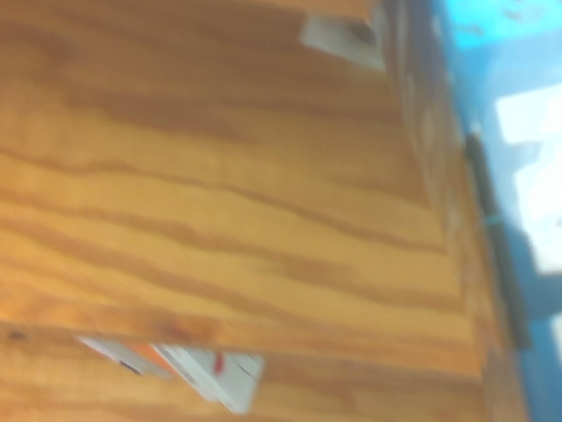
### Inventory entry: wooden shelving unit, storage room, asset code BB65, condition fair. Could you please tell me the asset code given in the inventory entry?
BB65

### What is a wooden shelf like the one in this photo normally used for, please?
Storing or displaying things

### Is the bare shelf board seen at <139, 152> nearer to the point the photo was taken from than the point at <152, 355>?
yes

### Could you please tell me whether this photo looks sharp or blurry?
The photo looks blurry, with soft edges and little fine detail.

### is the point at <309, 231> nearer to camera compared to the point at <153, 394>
yes

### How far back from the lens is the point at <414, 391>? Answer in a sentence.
The point at <414, 391> sits about 0.842 metres away.

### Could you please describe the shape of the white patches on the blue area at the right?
They look roughly rectangular, with fairly straight edges.

